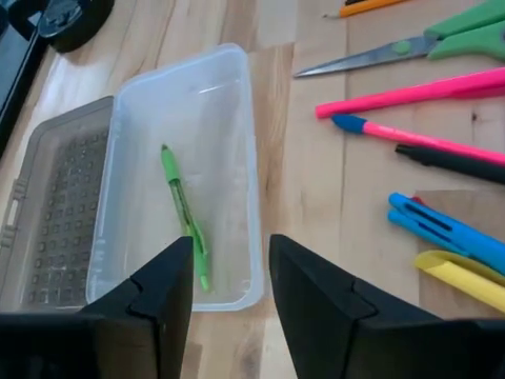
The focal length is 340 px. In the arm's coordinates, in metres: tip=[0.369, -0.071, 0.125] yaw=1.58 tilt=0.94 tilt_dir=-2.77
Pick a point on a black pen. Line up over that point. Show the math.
Black pen: pixel (463, 162)
Spot straight below the gripper: (310, 314)
Offset right in the picture ≈ 0.104 m
Offset up in the picture ≈ 0.076 m
Picture right, in the arm's axes = (cos(yaw), sin(yaw)) = (cos(1.58), sin(1.58)) = (-0.009, 1.000)
Picture up, in the arm's axes = (-sin(yaw), cos(yaw)) = (-1.000, -0.009)
Move = offset right · picture right + offset up · picture up = 0.104 · (-0.009, 1.000) + 0.076 · (-1.000, -0.009) = (-0.077, 0.103) m
Target = tip + move = (0.369, -0.071) + (-0.077, 0.103) = (0.292, 0.032) m
Distance to move = √((-0.077)² + 0.103²) = 0.129 m
Lined up to begin with (within 0.02 m)? 0.129 ≥ 0.02, so no
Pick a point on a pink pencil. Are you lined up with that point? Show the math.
Pink pencil: pixel (421, 93)
Spot straight below the gripper: (310, 314)
Offset right in the picture ≈ 0.097 m
Offset up in the picture ≈ 0.132 m
Picture right, in the arm's axes = (cos(yaw), sin(yaw)) = (cos(1.58), sin(1.58)) = (-0.009, 1.000)
Picture up, in the arm's axes = (-sin(yaw), cos(yaw)) = (-1.000, -0.009)
Move = offset right · picture right + offset up · picture up = 0.097 · (-0.009, 1.000) + 0.132 · (-1.000, -0.009) = (-0.133, 0.096) m
Target = tip + move = (0.369, -0.071) + (-0.133, 0.096) = (0.236, 0.025) m
Distance to move = √((-0.133)² + 0.096²) = 0.164 m
Lined up (within 0.02 m)? 0.164 ≥ 0.02, so no
